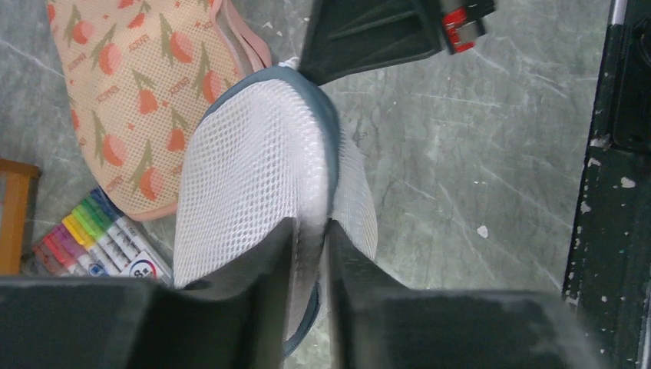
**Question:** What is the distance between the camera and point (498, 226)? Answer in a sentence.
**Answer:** From where the picture was taken, point (498, 226) is about 28.9 cm away.

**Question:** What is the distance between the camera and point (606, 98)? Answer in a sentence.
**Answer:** From where the picture was taken, point (606, 98) is about 29.6 cm away.

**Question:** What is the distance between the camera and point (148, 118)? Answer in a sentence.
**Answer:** From where the picture was taken, point (148, 118) is about 30.3 cm away.

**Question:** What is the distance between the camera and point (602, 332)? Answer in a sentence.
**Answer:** From where the picture was taken, point (602, 332) is about 26.9 cm away.

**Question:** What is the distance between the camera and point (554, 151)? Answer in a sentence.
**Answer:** From where the picture was taken, point (554, 151) is about 29.4 cm away.

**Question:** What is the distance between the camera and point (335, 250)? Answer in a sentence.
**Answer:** From where the picture was taken, point (335, 250) is about 10.4 cm away.

